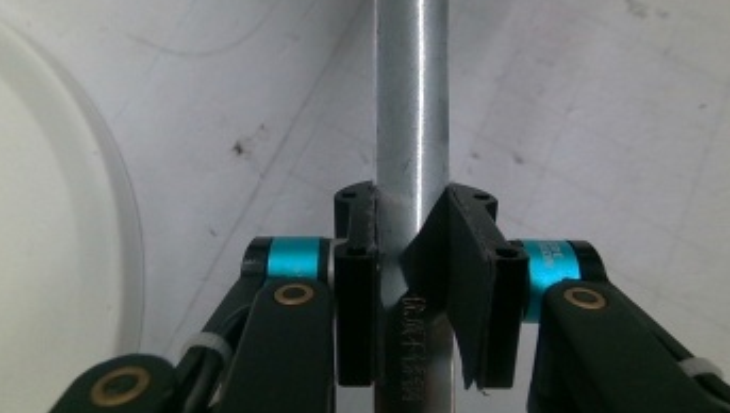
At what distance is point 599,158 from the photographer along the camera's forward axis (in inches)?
5.80

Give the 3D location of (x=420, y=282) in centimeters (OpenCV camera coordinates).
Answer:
(1.0, 1.4, 8.5)

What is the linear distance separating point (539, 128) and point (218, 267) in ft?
0.36

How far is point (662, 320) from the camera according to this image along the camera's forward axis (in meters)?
0.14

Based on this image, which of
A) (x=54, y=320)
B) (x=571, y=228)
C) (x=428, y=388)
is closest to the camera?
(x=428, y=388)

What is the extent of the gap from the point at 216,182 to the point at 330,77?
0.05 metres

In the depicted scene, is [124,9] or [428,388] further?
[124,9]

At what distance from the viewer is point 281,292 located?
0.07 m

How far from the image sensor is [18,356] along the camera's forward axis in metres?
0.12

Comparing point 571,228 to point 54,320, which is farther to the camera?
point 571,228

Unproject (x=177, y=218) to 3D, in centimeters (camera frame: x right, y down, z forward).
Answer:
(-5.6, 0.3, 13.7)

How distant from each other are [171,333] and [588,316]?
0.11 m

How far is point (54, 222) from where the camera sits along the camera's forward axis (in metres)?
0.12

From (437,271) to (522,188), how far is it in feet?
0.23

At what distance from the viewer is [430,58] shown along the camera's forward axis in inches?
3.76

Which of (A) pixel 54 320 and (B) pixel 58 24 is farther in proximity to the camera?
(B) pixel 58 24

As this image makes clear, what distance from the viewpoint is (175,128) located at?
0.14m

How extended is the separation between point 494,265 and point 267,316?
33 millimetres

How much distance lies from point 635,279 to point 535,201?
38mm

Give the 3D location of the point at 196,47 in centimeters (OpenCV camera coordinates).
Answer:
(-5.4, -5.1, 14.7)

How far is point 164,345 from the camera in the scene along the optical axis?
0.13 meters

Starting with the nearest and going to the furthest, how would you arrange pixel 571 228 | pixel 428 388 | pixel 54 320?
1. pixel 428 388
2. pixel 54 320
3. pixel 571 228

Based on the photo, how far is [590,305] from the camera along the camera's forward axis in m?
0.07
